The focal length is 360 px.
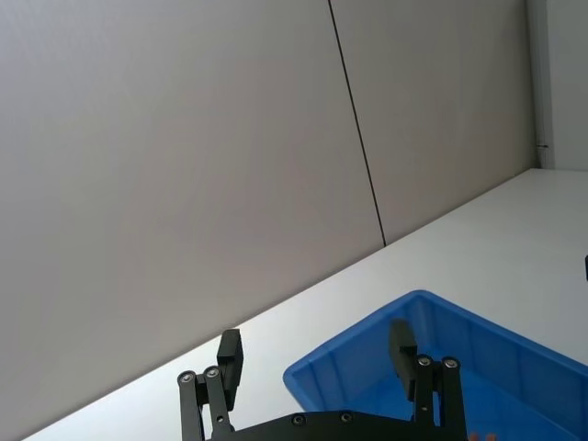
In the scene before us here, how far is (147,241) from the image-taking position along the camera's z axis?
0.461m

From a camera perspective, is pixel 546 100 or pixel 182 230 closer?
pixel 182 230

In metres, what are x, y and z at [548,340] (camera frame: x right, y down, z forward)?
(0.260, 0.129, 0.368)

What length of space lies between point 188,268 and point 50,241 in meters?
0.165

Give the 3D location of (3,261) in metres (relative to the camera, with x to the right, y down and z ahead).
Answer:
(-0.320, 0.051, 0.393)

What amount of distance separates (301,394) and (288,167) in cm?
33.0

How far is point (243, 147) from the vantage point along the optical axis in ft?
1.651

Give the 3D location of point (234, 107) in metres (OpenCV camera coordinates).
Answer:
(-0.082, -0.145, 0.491)

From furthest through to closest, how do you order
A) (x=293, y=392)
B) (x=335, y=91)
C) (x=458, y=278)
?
(x=335, y=91), (x=458, y=278), (x=293, y=392)

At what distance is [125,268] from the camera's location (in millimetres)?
454

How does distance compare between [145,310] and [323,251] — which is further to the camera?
[323,251]

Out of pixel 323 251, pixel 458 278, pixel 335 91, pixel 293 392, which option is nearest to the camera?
pixel 293 392

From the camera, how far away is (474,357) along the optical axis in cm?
33.6

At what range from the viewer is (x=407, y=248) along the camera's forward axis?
61.6 cm

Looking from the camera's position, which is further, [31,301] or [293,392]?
[31,301]

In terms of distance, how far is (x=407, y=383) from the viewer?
6.18 inches

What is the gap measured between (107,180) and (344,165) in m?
0.344

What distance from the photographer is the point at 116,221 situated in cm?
44.1

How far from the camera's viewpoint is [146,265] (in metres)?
0.466

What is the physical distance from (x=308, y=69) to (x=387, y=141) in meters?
0.184

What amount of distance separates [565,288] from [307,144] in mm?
382

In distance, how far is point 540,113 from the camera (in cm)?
72.0

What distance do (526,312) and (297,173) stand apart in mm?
344
